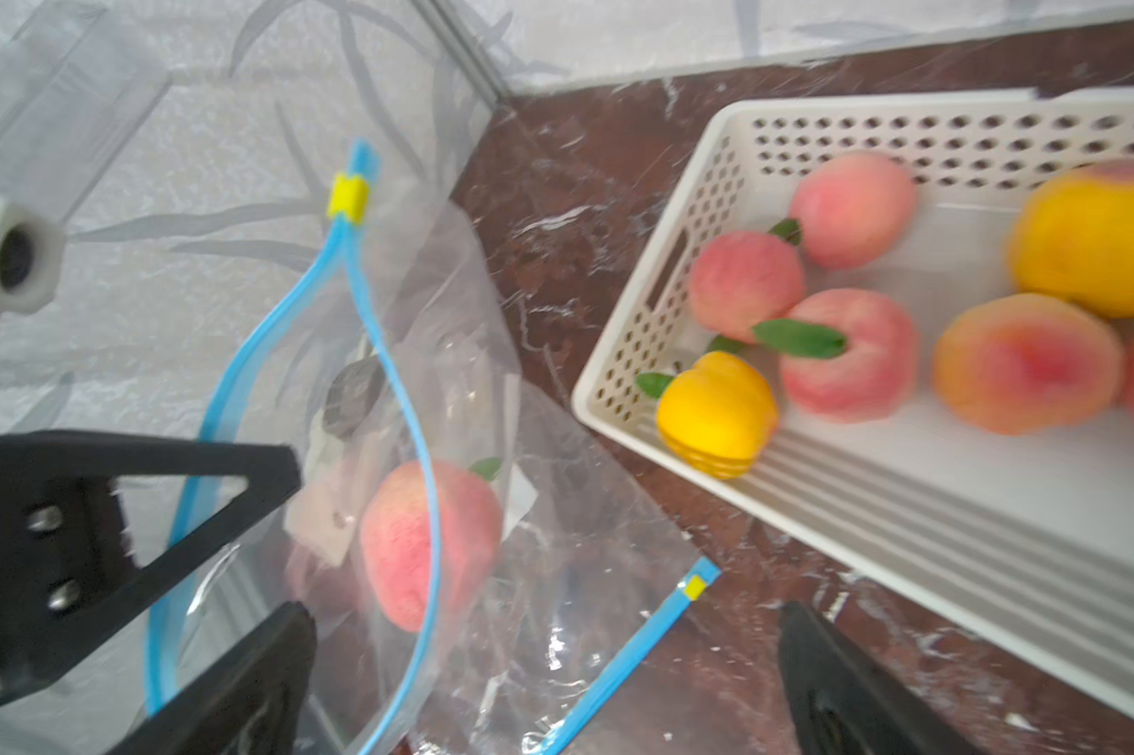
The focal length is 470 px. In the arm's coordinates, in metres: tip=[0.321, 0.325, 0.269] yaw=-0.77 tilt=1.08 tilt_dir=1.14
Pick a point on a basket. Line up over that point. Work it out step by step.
Basket: pixel (1052, 537)
Spot straight below the gripper: (768, 634)
Error right in the picture ≈ 0.146 m
Error up in the picture ≈ 0.041 m
Picture right, in the arm's axes = (cos(yaw), sin(yaw)) = (cos(-0.77), sin(-0.77)) = (0.718, -0.696)
Picture up, in the arm's axes = (-sin(yaw), cos(yaw)) = (0.696, 0.718)
Move = error right × picture right + error up × picture up = 0.146 × (0.718, -0.696) + 0.041 × (0.696, 0.718) = (0.133, -0.072) m
Target = tip + move = (0.321, 0.325) + (0.133, -0.072) = (0.454, 0.253) m
Length of the move = √(0.133² + (-0.072)²) = 0.151 m
Lined up to begin with (within 0.02 m)? 0.151 ≥ 0.02, so no
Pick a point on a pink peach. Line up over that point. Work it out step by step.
Pink peach: pixel (854, 388)
Spot straight below the gripper: (768, 634)
Error right in the picture ≈ 0.080 m
Error up in the picture ≈ 0.112 m
Picture right, in the arm's axes = (cos(yaw), sin(yaw)) = (cos(-0.77), sin(-0.77)) = (0.718, -0.696)
Picture up, in the arm's axes = (-sin(yaw), cos(yaw)) = (0.696, 0.718)
Move = error right × picture right + error up × picture up = 0.080 × (0.718, -0.696) + 0.112 × (0.696, 0.718) = (0.135, 0.025) m
Target = tip + move = (0.321, 0.325) + (0.135, 0.025) = (0.456, 0.350) m
Length of the move = √(0.135² + 0.025²) = 0.137 m
Lined up to begin with (within 0.02 m)? 0.137 ≥ 0.02, so no
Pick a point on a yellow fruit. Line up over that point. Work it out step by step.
Yellow fruit: pixel (715, 408)
Spot straight below the gripper: (768, 634)
Error right in the picture ≈ 0.005 m, ignoring height (the point only appears left of the landing spot because of the viewpoint)
Error up in the picture ≈ 0.114 m
Picture right, in the arm's axes = (cos(yaw), sin(yaw)) = (cos(-0.77), sin(-0.77)) = (0.718, -0.696)
Picture up, in the arm's axes = (-sin(yaw), cos(yaw)) = (0.696, 0.718)
Move = error right × picture right + error up × picture up = 0.005 × (0.718, -0.696) + 0.114 × (0.696, 0.718) = (0.083, 0.078) m
Target = tip + move = (0.321, 0.325) + (0.083, 0.078) = (0.404, 0.403) m
Length of the move = √(0.083² + 0.078²) = 0.114 m
Lined up to begin with (within 0.02 m)? 0.114 ≥ 0.02, so no
